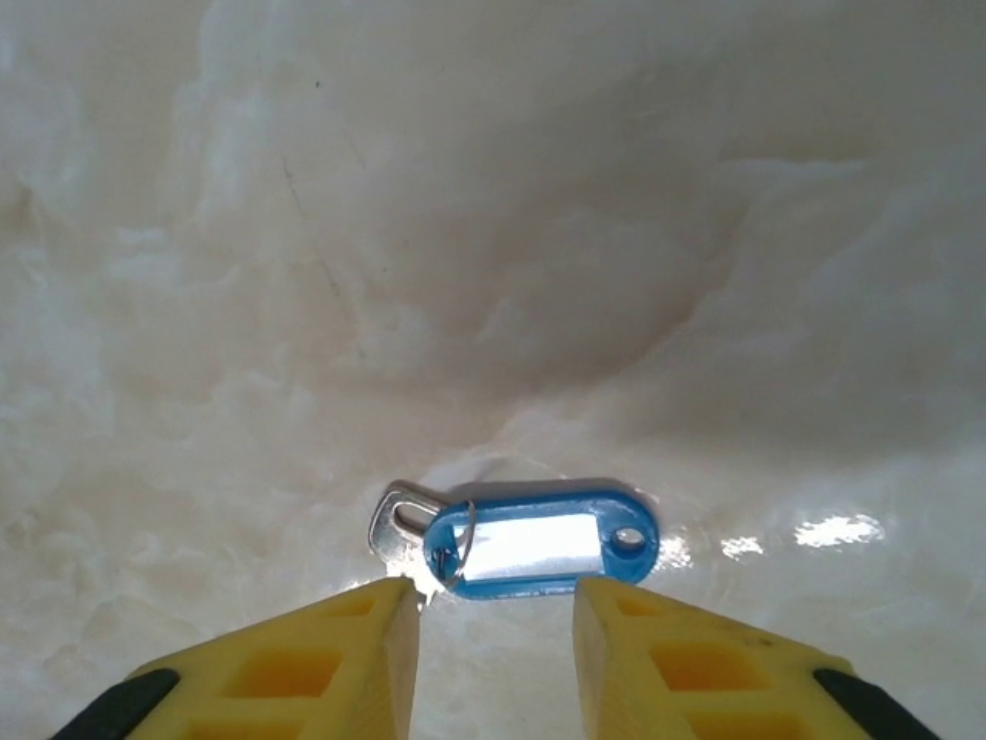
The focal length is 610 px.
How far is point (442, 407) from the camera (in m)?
0.125
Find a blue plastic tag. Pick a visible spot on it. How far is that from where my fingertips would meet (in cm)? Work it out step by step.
Where the fingertips would meet: at (497, 605), depth ≈ 9.3 cm
Blue plastic tag: at (539, 543), depth ≈ 12.6 cm
Forward = object depth − fingertip depth = 12.6 − 9.3 = 3.3 cm
Right of the fingertips ≈ 0.9 cm
Down from the fingertips ≈ -0.1 cm
Straight-line distance = √(forward² + right² + down²) = √(3.3² + 0.9² + (-0.1)²) = 3.4 cm
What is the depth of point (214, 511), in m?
0.149
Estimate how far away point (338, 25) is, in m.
0.110
